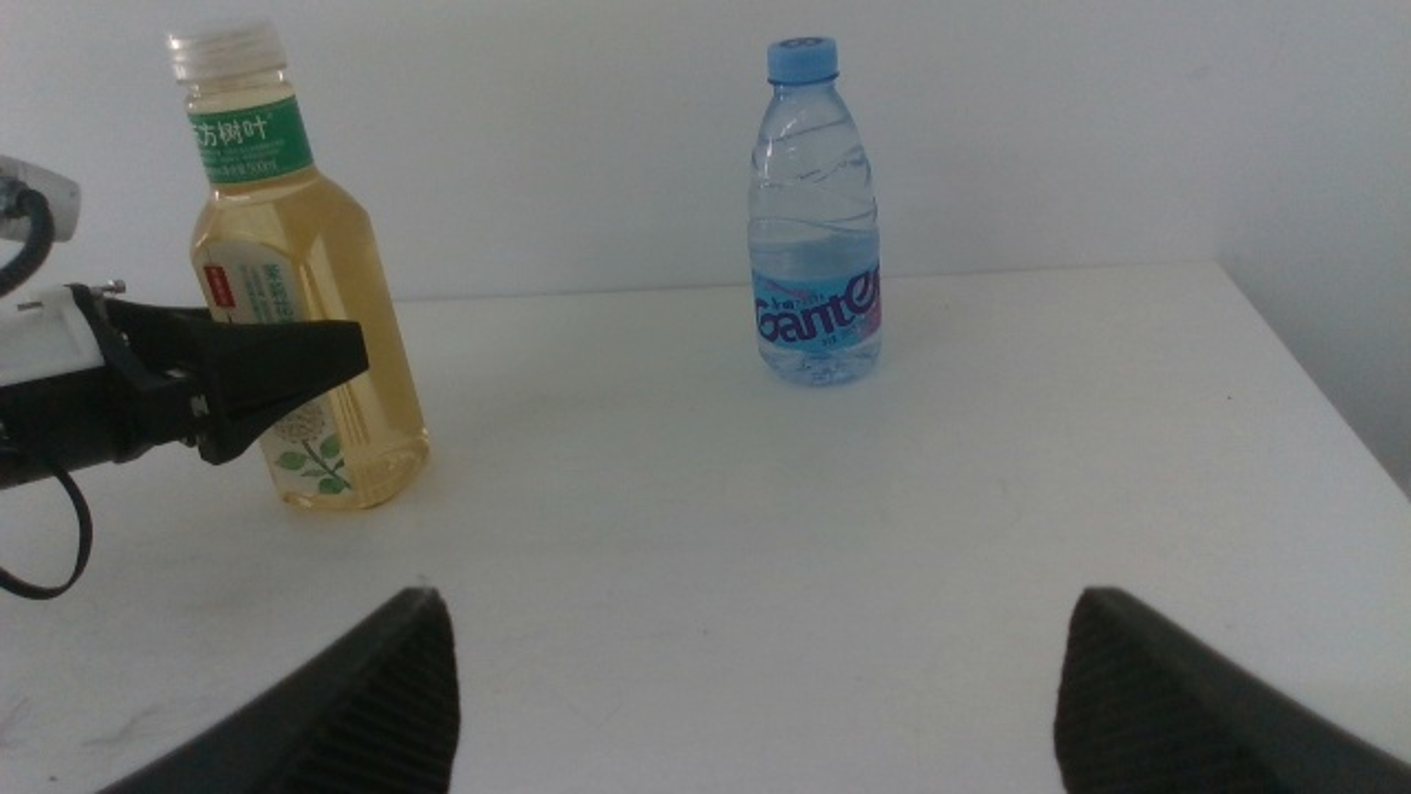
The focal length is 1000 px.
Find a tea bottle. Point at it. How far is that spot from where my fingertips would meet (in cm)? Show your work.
Where the fingertips would meet: pixel (760, 661), depth ≈ 11.9 cm
Tea bottle: pixel (298, 312), depth ≈ 39.9 cm
Forward = object depth - fingertip depth = 39.9 - 11.9 = 28.0 cm
Right of the fingertips ≈ -16.9 cm
Down from the fingertips ≈ -6.5 cm
Straight-line distance = sqrt(forward^2 + right^2 + down^2) = sqrt(28.0^2 + (-16.9)^2 + (-6.5)^2) = 33.3 cm
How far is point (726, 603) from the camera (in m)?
0.376
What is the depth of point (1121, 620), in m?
0.104
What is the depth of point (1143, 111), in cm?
56.8
